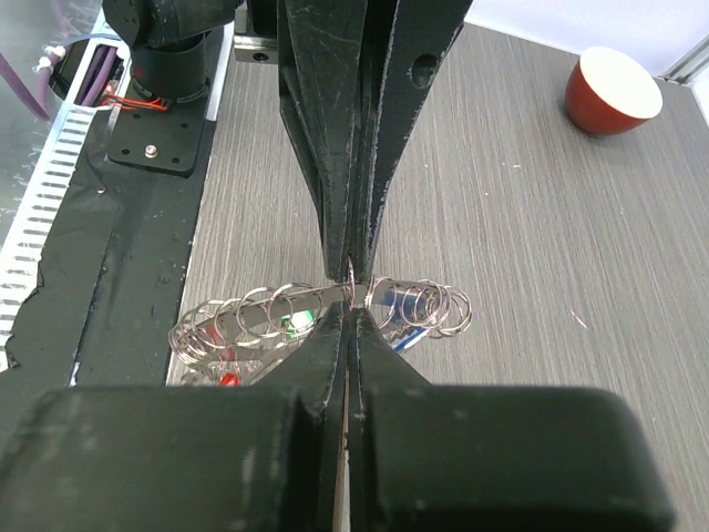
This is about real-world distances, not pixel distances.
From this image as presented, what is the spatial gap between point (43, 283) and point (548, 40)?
0.753 meters

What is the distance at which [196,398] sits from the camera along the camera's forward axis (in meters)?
0.034

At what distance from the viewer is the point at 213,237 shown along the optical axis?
0.360 meters

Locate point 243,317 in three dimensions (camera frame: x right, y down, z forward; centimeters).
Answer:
(-4.7, 2.2, 18.1)

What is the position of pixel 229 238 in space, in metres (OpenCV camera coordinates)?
(-0.106, -0.022, 0.364)

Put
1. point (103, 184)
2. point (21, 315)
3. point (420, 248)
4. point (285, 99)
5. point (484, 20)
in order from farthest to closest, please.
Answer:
point (484, 20)
point (420, 248)
point (103, 184)
point (21, 315)
point (285, 99)

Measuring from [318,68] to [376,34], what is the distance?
18 mm

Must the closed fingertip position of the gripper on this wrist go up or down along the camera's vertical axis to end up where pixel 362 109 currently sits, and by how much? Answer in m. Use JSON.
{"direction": "up", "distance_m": 0.064}

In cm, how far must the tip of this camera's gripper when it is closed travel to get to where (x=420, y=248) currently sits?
27.4

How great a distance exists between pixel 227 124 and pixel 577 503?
43.4 cm

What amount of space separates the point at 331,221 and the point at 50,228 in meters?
0.285

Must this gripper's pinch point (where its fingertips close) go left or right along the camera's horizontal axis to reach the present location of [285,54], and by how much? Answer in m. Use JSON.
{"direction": "left", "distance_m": 0.020}

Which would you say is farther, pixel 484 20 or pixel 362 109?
pixel 484 20

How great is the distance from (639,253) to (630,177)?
4.52 inches

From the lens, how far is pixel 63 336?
29.8 centimetres

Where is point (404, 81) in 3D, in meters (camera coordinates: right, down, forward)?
(0.014, -0.052, 0.123)

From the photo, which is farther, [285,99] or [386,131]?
[285,99]

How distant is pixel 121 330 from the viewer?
0.310 metres

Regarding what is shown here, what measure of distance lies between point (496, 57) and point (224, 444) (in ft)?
2.146

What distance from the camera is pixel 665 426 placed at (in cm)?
40.8

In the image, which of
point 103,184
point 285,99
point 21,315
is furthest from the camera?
point 103,184

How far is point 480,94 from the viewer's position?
1.764 feet

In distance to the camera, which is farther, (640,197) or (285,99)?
(640,197)

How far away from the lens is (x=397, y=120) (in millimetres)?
131

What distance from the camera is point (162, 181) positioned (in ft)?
1.208

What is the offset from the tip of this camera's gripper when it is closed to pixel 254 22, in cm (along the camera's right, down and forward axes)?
(-3.4, -10.5, 0.5)

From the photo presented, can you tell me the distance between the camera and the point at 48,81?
0.376 m
